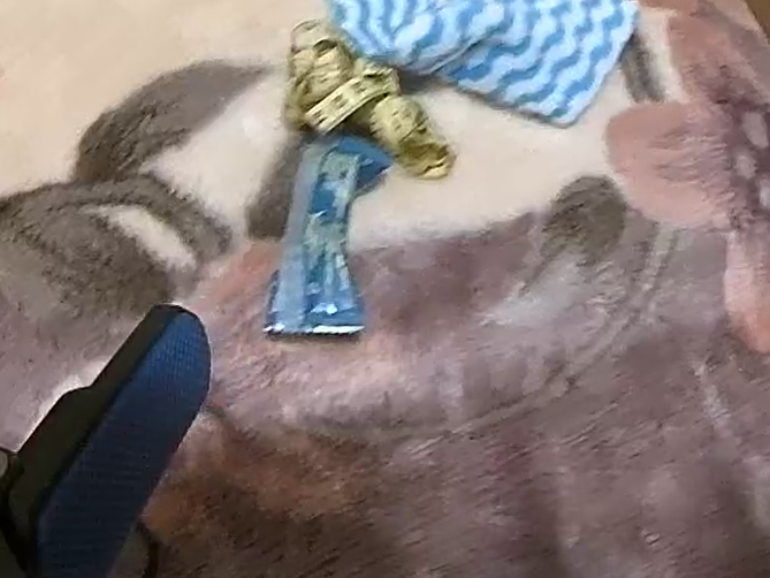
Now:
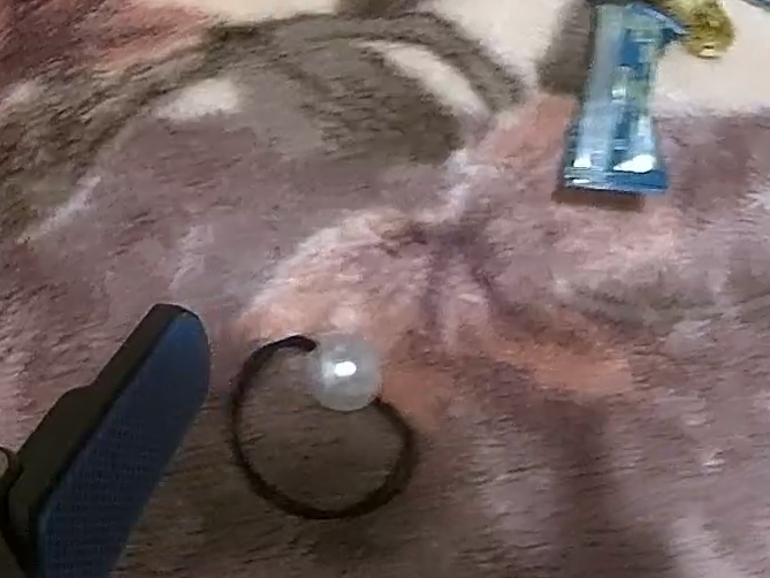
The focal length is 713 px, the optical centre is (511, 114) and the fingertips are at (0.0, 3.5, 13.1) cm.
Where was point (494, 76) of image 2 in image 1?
[204, 229]
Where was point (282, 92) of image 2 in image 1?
[27, 261]
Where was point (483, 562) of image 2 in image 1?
out of view
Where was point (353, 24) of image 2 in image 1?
[84, 191]
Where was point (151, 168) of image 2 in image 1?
out of view
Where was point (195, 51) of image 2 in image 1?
out of view
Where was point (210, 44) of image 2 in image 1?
out of view
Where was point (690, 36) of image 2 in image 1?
[403, 162]
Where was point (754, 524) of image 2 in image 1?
out of view
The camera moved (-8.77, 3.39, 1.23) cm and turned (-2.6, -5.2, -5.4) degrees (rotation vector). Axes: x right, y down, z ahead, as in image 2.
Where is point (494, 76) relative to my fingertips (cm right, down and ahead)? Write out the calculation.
Same point in image 1: (204, 229)
Lens distortion: too large to triangulate
Depth ≈ 24.1 cm
Right of the camera = (x − centre x) × depth ÷ focal length = (494 − 511) × 24.1 ÷ 713 = -0.6 cm
Down from the camera = (y − centre y) × depth ÷ focal length = (76 − 114) × 24.1 ÷ 713 = -1.3 cm
From the fingertips = (right, down, depth) − fingertips = (-0.6, -1.3, 24.1) − (0.0, 3.5, 13.1) = (-0.6, -4.8, 11.0) cm
Between the fingers? no
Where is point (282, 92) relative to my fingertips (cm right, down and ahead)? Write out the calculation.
Same point in image 1: (27, 261)
Lens distortion: too large to triangulate
Depth ≈ 21.4 cm
Right of the camera ≈ -7.1 cm
Down from the camera ≈ -0.7 cm
From the fingertips = (right, down, depth) − fingertips = (-7.1, -0.7, 21.4) − (0.0, 3.5, 13.1) = (-7.1, -4.2, 8.3) cm
Between the fingers? no
